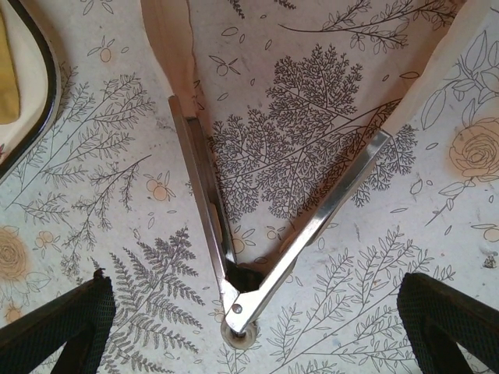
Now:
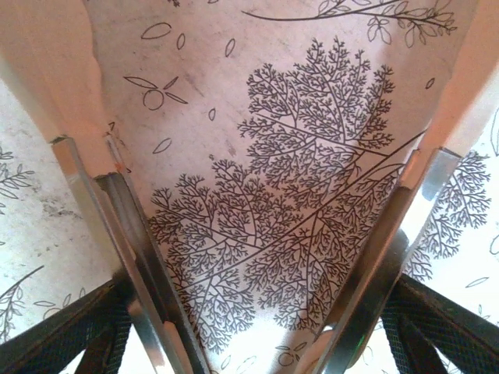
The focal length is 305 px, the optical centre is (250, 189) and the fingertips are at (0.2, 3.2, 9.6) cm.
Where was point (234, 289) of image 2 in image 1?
[249, 186]
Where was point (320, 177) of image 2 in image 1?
[308, 127]
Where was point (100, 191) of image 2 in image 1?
[187, 125]
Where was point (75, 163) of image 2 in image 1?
[177, 109]
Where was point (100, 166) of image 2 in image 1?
[189, 112]
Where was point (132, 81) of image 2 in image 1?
[213, 58]
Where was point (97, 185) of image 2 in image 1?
[186, 122]
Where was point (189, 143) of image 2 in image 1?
[237, 97]
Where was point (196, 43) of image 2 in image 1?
[250, 40]
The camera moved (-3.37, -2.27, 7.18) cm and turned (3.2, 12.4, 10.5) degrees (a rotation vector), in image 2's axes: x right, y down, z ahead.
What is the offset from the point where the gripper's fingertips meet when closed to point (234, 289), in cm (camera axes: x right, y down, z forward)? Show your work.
In image 1: (249, 186)
Lens distortion: small
Without the rotation = (249, 186) rotated by (-3.2, -12.4, -10.5) degrees = (183, 210)
Disparity in y = 210 - 289 = -79 px
Pixels from centre = 210 - 189 = 21 px
Depth = (focal length * move down - pixels from centre * move ahead) / disparity = (305 * (-2.27) - 21 * 7.18) / (-79) = (-692.35 - 150.78) / (-79) = -843.13 / (-79) = 10.7 cm
Right of the camera = (x - centre x) * depth / focal length = (234 - 250) * 10.7 / 305 = -0.6 cm
Down from the camera = (y - centre y) * depth / focal length = (289 - 189) * 10.7 / 305 = 3.5 cm
Offset = (right, down, depth) - fingertips = (-0.6, 3.5, 10.7) - (0.2, 3.2, 9.6) = (-0.8, 0.3, 1.1) cm
Is that point where the fingertips would close? maybe
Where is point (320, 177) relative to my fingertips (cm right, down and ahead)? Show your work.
In image 1: (308, 127)
Lens distortion: small
Without the rotation = (308, 127) rotated by (-3.2, -12.4, -10.5) degrees = (231, 142)
Disparity in x = 231 - 320 = -89 px
Pixels from centre = 231 - 250 = -19 px
Depth = (focal length * move right - pixels from centre * move ahead) / disparity = (305 * (-3.37) - (-19) * 7.18) / (-89) = (-1027.85 - (-136.42)) / (-89) = -891.43 / (-89) = 10.0 cm
Right of the camera = (x - centre x) * depth / focal length = (320 - 250) * 10.0 / 305 = 2.3 cm
Down from the camera = (y - centre y) * depth / focal length = (177 - 189) * 10.0 / 305 = -0.4 cm
Offset = (right, down, depth) - fingertips = (2.3, -0.4, 10.0) - (0.2, 3.2, 9.6) = (2.1, -3.6, 0.4) cm
Is that point where the fingertips would close? no
